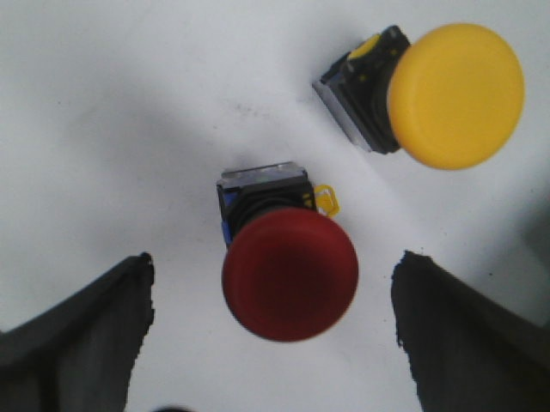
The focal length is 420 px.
(1) what's the real distance the surface at (x=186, y=110) to the surface at (x=394, y=194)
Round it. Answer in a sentence.
Solution: It's about 10 centimetres.
(2) In the actual world, the surface at (x=18, y=263) is how far from the surface at (x=41, y=178)? Round it. Tell me briefly.
Solution: Close to 4 centimetres.
(3) Estimate the true distance between the surface at (x=158, y=18) and the surface at (x=498, y=334). Round it. Tell me briefly.
Solution: Somewhere around 15 centimetres.
(4) Quick one: the surface at (x=498, y=334) nearer the lens than the surface at (x=394, y=194)?
Solution: Yes
(5) Is the surface at (x=186, y=110) nearer the camera than the surface at (x=431, y=127), or is it the reverse? Tell me briefly.
Solution: The surface at (x=431, y=127), I think.
